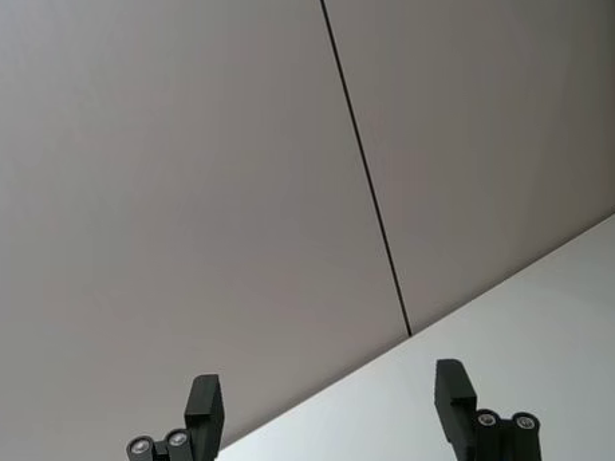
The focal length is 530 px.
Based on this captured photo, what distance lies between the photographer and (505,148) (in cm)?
63.5

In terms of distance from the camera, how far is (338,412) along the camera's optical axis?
20.89 inches

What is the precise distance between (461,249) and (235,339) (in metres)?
0.290

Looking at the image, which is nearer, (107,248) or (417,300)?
(107,248)

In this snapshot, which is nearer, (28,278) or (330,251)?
(28,278)

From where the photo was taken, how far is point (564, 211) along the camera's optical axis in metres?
0.701

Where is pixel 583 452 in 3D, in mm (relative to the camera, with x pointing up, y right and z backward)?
(-171, 213, -414)

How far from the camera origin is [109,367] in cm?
47.2

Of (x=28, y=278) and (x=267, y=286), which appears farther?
(x=267, y=286)

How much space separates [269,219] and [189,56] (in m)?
0.167

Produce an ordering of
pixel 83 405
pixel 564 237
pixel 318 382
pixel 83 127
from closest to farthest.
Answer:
pixel 83 127
pixel 83 405
pixel 318 382
pixel 564 237

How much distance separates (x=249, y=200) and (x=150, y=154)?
0.333 ft

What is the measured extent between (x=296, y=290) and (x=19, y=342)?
0.253 m

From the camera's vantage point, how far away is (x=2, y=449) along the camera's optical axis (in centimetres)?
44.3

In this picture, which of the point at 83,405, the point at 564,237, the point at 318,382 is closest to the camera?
the point at 83,405

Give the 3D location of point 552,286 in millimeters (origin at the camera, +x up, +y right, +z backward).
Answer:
(-65, 289, -627)

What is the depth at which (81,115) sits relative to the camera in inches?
16.64

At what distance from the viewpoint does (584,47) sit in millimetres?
663

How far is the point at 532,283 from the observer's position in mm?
644

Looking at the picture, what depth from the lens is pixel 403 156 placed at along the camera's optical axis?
1.878 ft

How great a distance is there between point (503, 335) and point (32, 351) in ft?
1.499

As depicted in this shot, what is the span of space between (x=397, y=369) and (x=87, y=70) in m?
0.416

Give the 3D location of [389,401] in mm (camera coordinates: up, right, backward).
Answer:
(-167, 80, -526)
